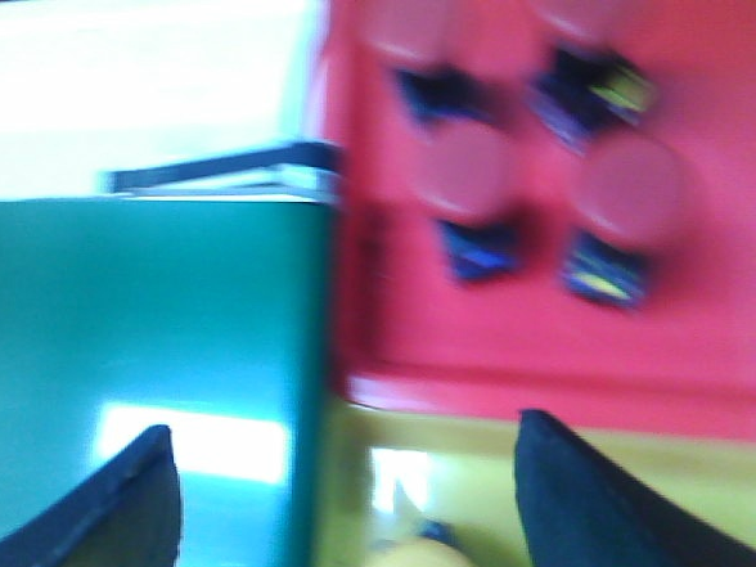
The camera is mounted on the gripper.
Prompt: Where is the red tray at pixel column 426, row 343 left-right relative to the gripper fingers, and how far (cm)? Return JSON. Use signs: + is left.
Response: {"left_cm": -3.4}

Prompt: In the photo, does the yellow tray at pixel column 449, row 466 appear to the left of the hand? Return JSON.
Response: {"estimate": false}

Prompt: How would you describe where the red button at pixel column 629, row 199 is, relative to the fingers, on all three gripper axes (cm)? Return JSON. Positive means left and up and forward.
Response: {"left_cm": -9.0, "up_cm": 2.7, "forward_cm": 10.8}

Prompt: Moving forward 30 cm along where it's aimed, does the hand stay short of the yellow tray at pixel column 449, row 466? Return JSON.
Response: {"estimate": false}

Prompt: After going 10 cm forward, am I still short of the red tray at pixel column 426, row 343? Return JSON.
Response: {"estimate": true}

